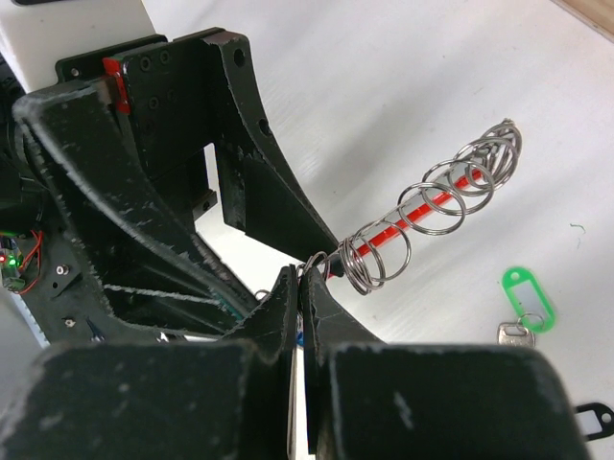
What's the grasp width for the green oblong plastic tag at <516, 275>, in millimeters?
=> 24
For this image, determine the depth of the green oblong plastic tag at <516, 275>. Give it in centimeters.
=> 27.2
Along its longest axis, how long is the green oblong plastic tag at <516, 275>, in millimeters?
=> 49
